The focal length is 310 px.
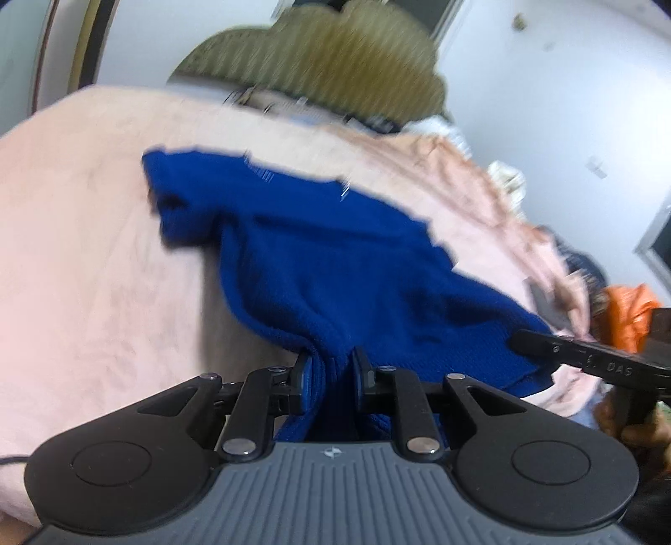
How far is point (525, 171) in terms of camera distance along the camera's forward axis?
6.213ft

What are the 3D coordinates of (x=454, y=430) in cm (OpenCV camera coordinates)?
(3.4, 4.2, 7.5)

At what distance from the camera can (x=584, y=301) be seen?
0.649 meters

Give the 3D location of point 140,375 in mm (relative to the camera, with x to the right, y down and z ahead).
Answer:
(-121, 61, 164)

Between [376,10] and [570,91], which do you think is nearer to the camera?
[376,10]

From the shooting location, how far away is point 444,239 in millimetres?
584

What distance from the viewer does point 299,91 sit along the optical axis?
59.16 inches

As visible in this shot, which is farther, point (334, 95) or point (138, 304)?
point (334, 95)

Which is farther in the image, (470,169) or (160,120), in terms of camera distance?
(470,169)

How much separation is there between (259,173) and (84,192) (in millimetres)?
260

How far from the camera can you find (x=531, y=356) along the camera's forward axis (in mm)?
214

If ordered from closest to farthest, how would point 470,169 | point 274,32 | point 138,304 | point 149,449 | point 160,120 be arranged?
point 149,449
point 138,304
point 160,120
point 470,169
point 274,32

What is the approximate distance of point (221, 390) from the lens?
8.8cm

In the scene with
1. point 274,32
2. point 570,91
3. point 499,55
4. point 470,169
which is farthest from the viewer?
point 499,55

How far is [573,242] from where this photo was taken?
1624mm

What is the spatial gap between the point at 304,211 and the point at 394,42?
1.787 metres

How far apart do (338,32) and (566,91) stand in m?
1.675

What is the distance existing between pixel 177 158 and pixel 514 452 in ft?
1.468

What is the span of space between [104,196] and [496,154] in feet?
8.342

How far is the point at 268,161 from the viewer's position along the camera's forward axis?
517mm

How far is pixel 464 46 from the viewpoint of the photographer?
1.678 metres

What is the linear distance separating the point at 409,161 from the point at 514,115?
1788 millimetres

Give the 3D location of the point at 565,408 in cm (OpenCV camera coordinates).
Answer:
(36.5, 20.4, 36.0)
